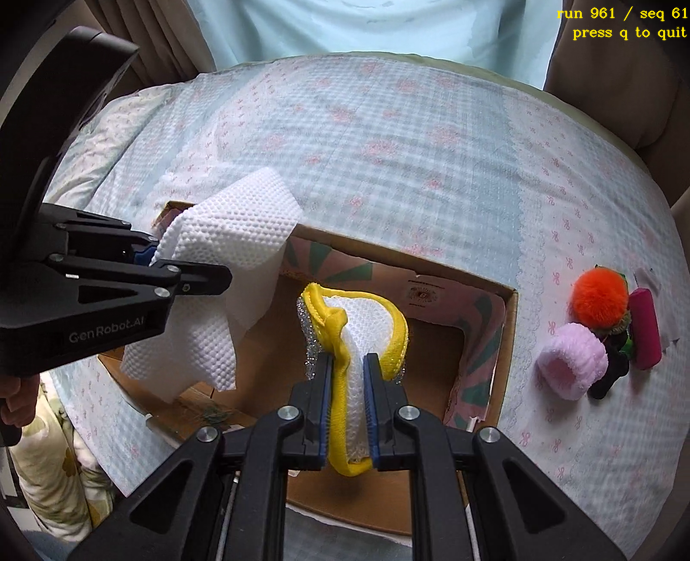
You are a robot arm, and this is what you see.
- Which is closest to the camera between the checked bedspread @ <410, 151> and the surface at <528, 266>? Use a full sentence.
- Of the checked bedspread @ <410, 151> and the surface at <528, 266>, the shallower in depth is the surface at <528, 266>.
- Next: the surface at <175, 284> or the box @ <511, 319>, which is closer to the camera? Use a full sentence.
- Of the box @ <511, 319> and the surface at <175, 284>, the one nearer the lens is the surface at <175, 284>.
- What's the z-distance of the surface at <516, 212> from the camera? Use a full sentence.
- From the lens, the surface at <516, 212> is about 271 mm away.
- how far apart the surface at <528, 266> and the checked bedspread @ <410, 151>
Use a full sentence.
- The straight-line distance between the surface at <528, 266> and the checked bedspread @ <410, 151> is 215 mm.
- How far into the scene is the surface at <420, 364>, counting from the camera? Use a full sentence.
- The camera is separated from the surface at <420, 364> by 228 mm.
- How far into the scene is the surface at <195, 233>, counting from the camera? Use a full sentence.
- Along the camera's viewing axis, the surface at <195, 233> is 124 mm out.
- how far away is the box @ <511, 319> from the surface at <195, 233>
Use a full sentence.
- A string stretched from the surface at <195, 233> to the box @ <511, 319> would measure 191 mm.
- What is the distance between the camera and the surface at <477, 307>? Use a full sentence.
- The z-distance from the camera to the surface at <477, 307> is 178 mm.
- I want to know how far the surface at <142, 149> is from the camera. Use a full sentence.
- The surface at <142, 149> has a depth from the camera of 465 mm.
